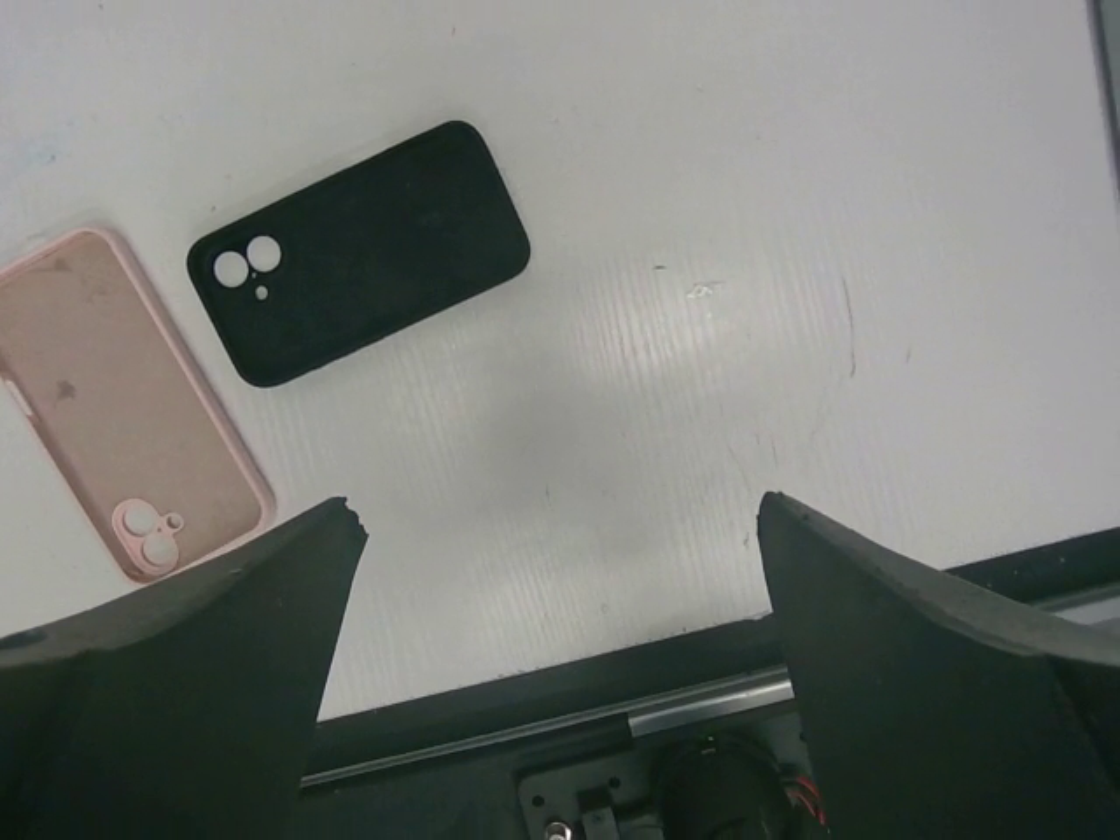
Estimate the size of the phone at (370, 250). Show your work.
Actual size ≈ 15.3 cm
Opposite edges: (213, 323), (505, 188)
Size in the image = √((505 - 213)² + (323 - 188)²) = 322 px
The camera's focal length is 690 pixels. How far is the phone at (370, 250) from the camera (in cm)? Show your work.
Depth = focal length × actual size / size in the image = 690 × 15.3 / 322 = 32.8 cm
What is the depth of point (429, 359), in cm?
32.9
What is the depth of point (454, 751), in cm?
35.2
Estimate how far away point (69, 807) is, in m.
0.066
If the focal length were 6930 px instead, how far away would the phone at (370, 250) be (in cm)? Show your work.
Depth = focal length × actual size / size in the image = 6930 × 15.3 / 322 = 329.3 cm
